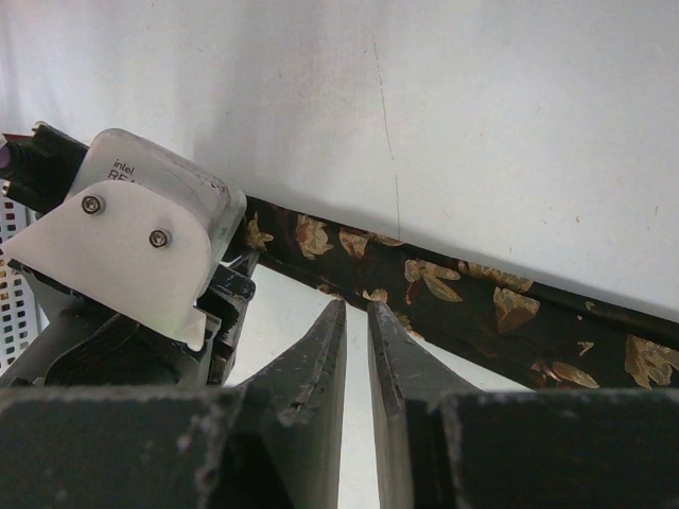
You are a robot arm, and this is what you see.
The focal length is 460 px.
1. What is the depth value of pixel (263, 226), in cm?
28.8 centimeters
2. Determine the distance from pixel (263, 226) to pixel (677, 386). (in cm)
22.7 centimeters
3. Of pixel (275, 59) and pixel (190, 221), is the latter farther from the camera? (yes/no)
No
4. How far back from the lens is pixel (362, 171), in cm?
25.8 centimeters
